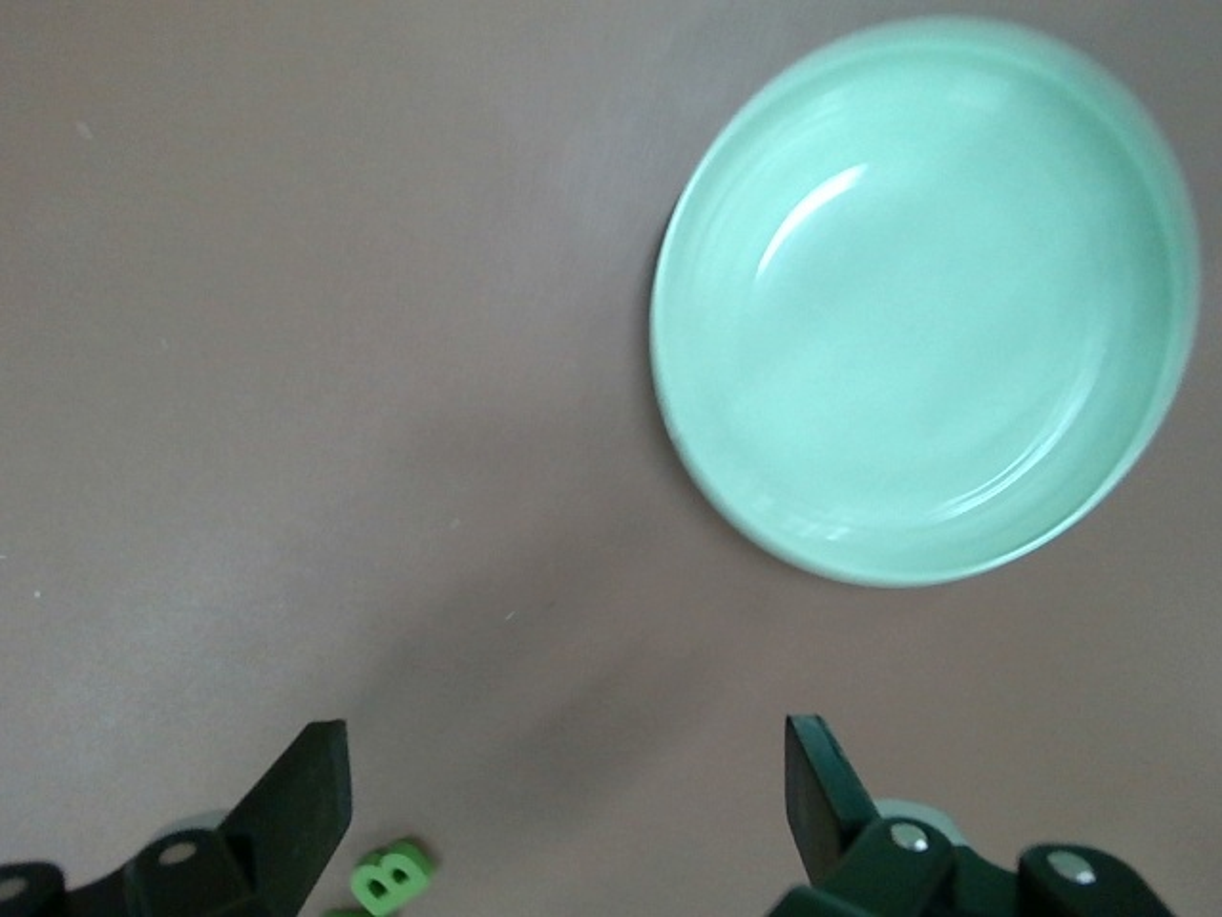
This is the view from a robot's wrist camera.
Side to side, the width of the mint plate is about 8 inches.
